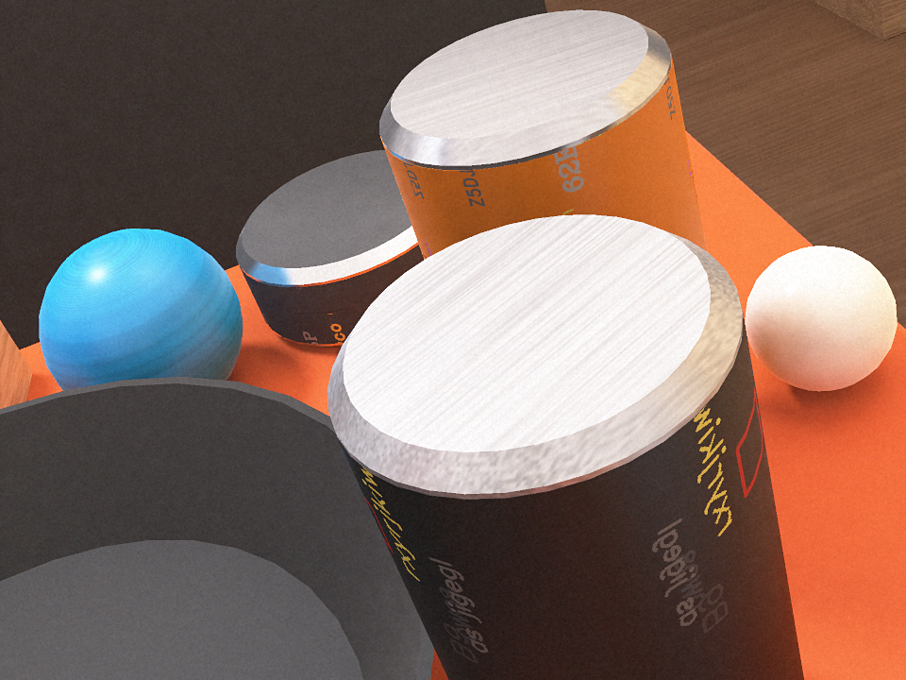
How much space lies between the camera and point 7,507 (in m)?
0.350

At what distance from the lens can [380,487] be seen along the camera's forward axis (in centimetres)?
16.7

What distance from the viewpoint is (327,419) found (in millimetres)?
300

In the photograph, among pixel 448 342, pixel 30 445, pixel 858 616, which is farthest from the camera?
pixel 30 445

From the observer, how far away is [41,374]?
451mm

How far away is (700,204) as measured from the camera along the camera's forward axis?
41.4 centimetres

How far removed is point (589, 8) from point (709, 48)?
45.7cm

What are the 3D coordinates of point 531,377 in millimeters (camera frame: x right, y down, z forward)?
(11, 5, 165)

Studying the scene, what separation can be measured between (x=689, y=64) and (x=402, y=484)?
2.394 metres

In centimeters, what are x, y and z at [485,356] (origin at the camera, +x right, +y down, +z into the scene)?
(0.5, 0.2, 17.2)

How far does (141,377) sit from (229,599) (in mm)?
83

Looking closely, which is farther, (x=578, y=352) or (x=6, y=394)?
(x=6, y=394)

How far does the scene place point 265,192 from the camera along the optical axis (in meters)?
0.675

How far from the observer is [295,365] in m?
0.406

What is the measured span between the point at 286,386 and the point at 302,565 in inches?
3.80

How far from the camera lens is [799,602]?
269 millimetres

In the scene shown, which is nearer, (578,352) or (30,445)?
(578,352)
